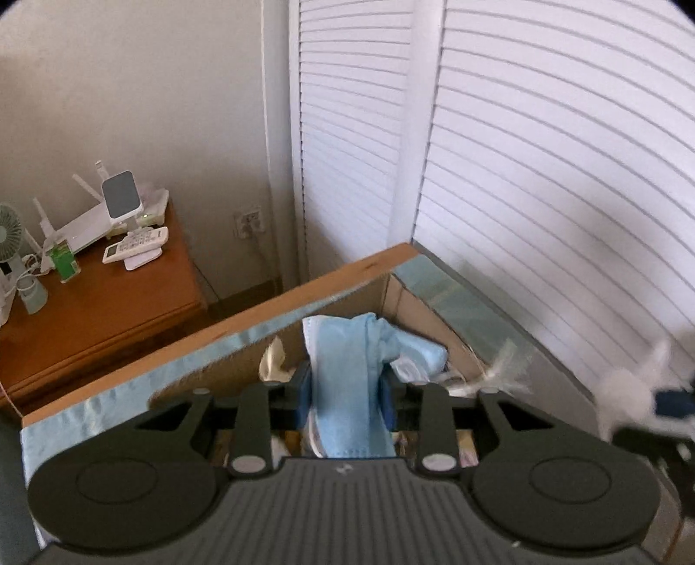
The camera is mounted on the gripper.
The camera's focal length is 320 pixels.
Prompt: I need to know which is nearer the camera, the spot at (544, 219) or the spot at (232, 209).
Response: spot at (544, 219)

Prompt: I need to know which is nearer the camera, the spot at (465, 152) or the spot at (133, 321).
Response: spot at (465, 152)

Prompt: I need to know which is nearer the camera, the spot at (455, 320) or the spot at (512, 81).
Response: spot at (512, 81)

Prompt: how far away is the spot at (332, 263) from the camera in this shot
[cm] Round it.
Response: 84

